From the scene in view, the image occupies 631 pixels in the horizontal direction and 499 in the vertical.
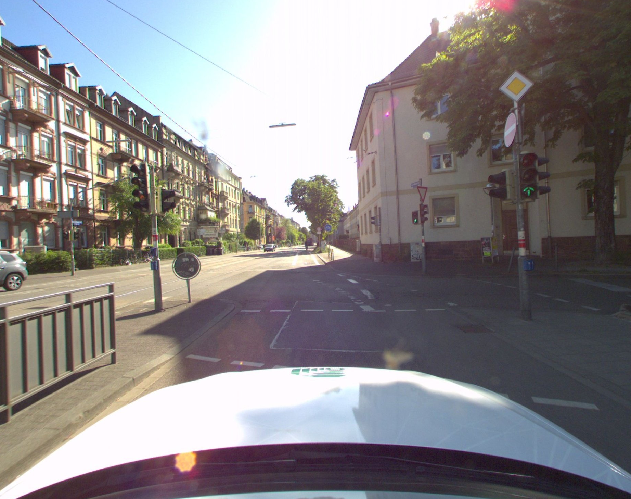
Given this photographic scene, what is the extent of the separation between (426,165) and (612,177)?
8.13 metres

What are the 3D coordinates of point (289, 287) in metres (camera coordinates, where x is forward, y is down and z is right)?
(11.17, 1.25, -0.87)

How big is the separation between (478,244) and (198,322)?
1576 cm

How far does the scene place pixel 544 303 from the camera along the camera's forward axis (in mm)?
7381

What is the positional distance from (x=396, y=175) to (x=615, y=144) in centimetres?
950

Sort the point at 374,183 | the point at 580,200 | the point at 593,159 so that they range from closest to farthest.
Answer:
the point at 593,159
the point at 580,200
the point at 374,183

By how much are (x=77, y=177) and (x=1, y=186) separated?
698cm

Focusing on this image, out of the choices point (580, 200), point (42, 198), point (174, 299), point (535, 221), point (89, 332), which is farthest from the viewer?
point (42, 198)

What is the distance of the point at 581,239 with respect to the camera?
612 inches

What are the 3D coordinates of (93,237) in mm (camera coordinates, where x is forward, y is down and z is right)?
(32384, -1154, -21775)

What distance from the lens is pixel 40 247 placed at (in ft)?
78.6

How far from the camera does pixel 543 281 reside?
417 inches

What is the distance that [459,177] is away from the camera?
1802 centimetres

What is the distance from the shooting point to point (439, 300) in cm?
836

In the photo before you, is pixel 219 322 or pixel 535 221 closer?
pixel 219 322

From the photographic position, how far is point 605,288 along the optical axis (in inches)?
336

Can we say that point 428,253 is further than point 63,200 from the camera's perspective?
No

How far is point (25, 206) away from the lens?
82.5ft

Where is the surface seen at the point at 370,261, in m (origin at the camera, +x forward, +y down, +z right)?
(21.11, 0.77, 3.47)

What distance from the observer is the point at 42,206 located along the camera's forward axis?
26.2 m

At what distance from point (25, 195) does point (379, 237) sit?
26.8 m

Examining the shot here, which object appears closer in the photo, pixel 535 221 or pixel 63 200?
pixel 535 221

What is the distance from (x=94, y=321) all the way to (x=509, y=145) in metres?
7.23
